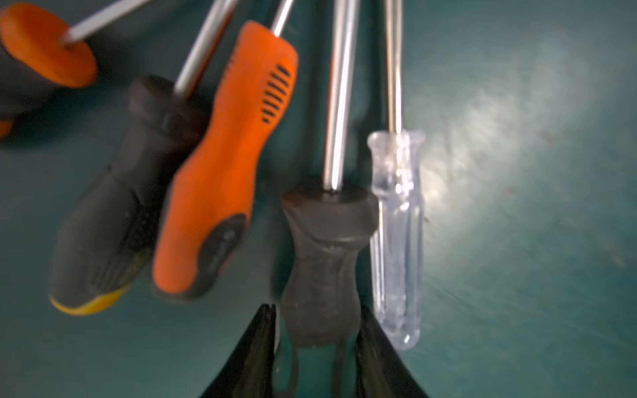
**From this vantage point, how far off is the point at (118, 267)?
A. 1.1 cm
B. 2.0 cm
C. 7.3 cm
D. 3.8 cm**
C. 7.3 cm

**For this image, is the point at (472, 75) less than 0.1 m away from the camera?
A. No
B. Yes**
B. Yes

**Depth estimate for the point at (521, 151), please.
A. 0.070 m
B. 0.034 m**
A. 0.070 m

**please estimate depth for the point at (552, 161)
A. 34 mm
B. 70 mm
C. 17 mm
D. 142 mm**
B. 70 mm

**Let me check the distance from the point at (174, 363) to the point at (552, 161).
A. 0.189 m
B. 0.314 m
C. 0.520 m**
A. 0.189 m

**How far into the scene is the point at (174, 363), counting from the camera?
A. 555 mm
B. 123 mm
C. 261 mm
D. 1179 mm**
B. 123 mm

